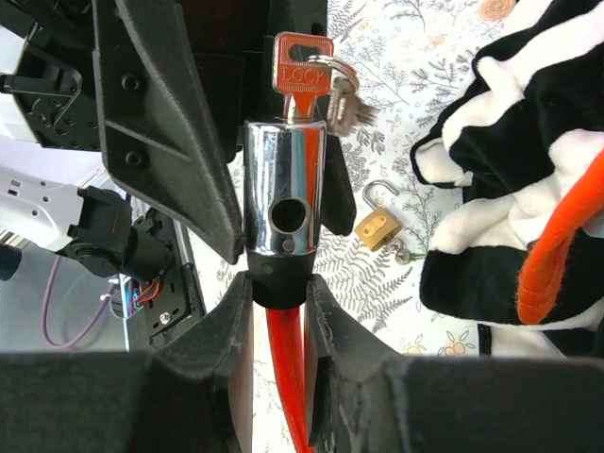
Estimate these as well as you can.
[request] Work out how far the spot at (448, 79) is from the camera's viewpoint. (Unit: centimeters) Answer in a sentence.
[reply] Relative to the camera, the spot at (448, 79) sits at a depth of 44.6 cm.
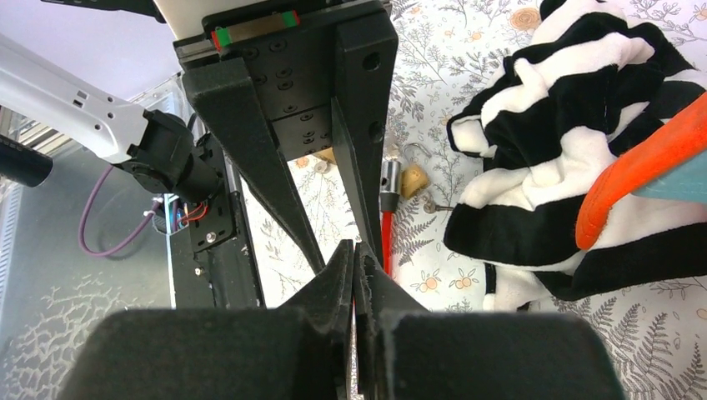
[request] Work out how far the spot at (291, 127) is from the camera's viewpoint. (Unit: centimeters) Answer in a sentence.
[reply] Relative to the camera, the spot at (291, 127) sits at a depth of 17.5 cm.
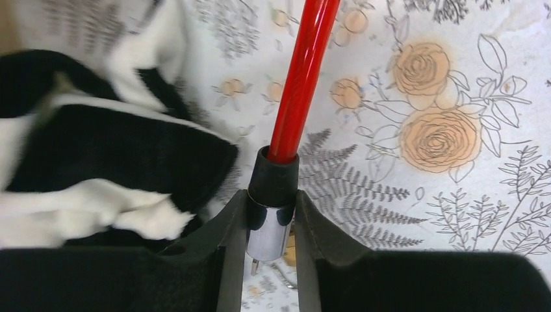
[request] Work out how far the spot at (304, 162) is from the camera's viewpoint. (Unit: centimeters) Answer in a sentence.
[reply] Relative to the camera, the spot at (304, 162) sits at a depth of 19.5 cm.
